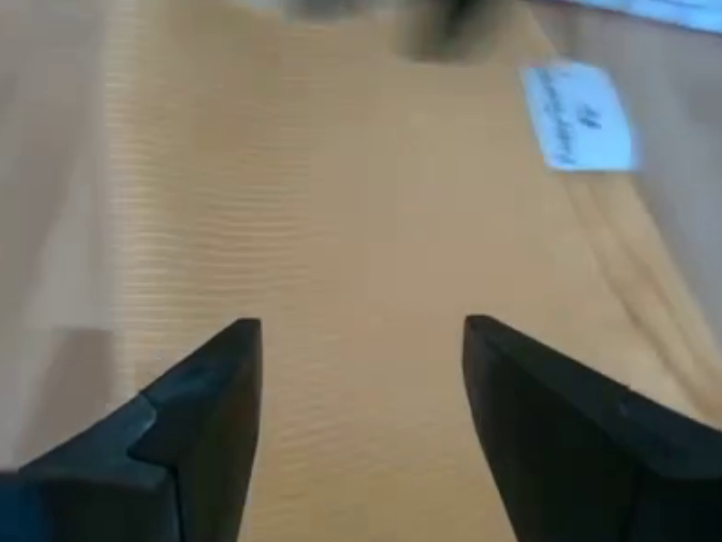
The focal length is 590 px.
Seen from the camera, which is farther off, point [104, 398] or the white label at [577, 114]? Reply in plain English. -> That would be the white label at [577, 114].
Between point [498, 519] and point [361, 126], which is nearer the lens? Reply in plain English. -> It's point [498, 519].
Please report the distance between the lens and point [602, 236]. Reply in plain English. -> Roughly 24.8 centimetres.
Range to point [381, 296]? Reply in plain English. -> Depth: 21.0 centimetres.
